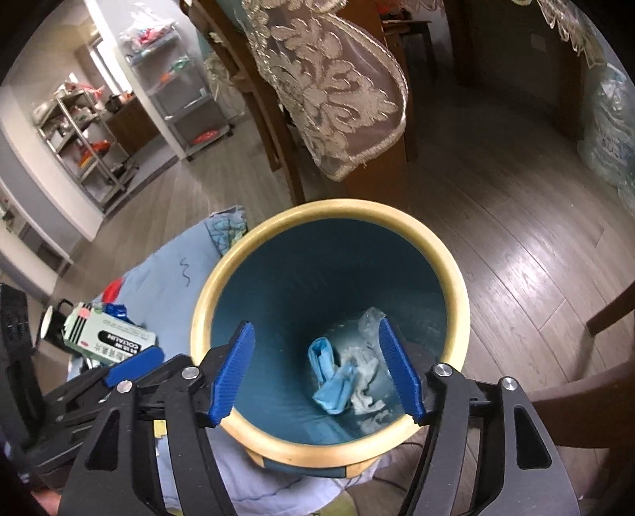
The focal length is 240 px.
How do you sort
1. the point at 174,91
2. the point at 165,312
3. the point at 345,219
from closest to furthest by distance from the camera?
1. the point at 345,219
2. the point at 165,312
3. the point at 174,91

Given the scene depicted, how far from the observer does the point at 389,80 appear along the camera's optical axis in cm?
13.8

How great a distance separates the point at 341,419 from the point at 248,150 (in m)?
1.139

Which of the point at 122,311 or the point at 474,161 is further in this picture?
the point at 474,161

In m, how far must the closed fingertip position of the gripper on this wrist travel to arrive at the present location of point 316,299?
0.246

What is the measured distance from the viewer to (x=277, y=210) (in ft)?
2.367

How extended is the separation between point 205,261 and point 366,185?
9.56 inches

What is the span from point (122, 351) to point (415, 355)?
0.320 m

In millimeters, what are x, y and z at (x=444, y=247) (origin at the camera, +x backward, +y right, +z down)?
(-193, 110, -13)

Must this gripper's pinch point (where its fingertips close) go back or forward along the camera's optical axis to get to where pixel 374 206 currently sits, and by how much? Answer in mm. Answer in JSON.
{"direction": "forward", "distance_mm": 115}

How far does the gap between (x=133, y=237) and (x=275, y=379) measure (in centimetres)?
118.2

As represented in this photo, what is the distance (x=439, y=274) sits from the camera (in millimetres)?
191

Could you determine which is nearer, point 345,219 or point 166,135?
point 345,219

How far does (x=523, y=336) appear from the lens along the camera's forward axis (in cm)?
32.8

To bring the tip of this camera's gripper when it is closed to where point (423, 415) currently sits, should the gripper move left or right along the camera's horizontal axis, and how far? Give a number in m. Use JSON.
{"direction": "right", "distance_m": 0.031}

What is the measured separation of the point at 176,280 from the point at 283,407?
0.235m

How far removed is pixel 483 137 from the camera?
651 millimetres

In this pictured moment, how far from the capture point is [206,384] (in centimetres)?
6.9

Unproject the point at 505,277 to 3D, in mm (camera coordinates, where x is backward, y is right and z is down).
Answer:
(-402, 391, 32)

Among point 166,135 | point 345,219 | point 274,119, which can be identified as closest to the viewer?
point 345,219

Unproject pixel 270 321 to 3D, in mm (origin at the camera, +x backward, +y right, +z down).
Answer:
(-333, -68, 83)

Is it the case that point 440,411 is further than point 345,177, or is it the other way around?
point 345,177

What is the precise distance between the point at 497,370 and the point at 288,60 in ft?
1.734

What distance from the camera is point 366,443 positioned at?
130mm

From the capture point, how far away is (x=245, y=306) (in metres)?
0.285

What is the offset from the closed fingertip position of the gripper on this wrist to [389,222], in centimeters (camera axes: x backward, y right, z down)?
(-10.5, 7.0, -7.6)

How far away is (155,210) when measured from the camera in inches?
42.44
